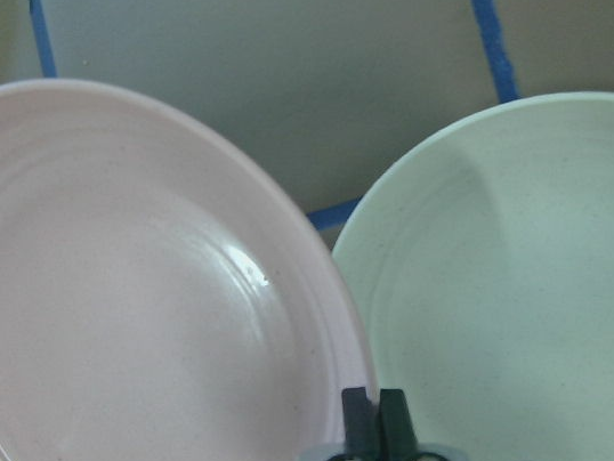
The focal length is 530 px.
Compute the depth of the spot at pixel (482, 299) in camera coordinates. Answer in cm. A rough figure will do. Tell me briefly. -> It's roughly 23 centimetres from the lens.
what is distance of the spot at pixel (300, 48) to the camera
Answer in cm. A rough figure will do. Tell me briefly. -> The spot at pixel (300, 48) sits about 27 centimetres away.
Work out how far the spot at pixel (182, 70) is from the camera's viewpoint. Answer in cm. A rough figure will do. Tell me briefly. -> 29 centimetres, roughly.
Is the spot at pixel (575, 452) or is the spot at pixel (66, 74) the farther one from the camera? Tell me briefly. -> That's the spot at pixel (66, 74).
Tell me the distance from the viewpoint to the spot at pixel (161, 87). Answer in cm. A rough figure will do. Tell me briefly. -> Roughly 30 centimetres.
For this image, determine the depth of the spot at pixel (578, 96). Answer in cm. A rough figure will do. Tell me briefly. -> Estimated at 19 centimetres.
